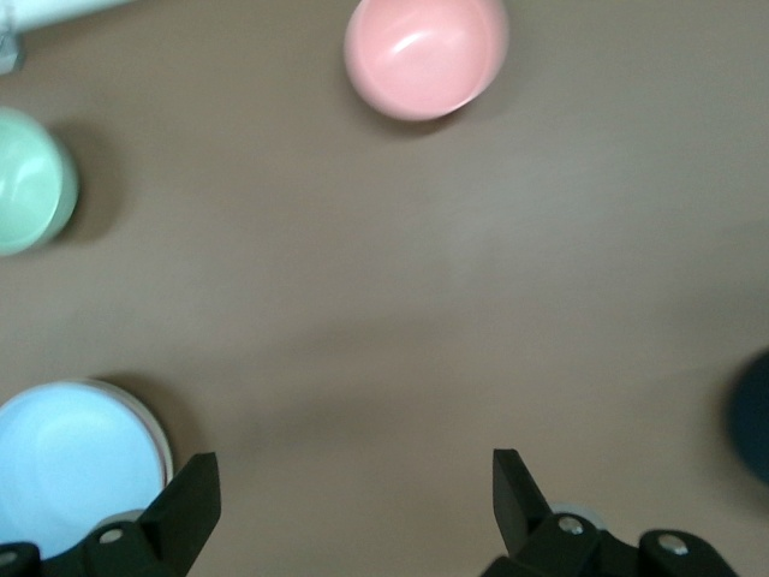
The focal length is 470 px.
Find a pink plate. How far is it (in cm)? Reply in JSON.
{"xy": [421, 57], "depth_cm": 45.5}
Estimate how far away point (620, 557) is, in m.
0.10
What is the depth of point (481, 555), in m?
0.47
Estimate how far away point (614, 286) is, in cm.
45.4
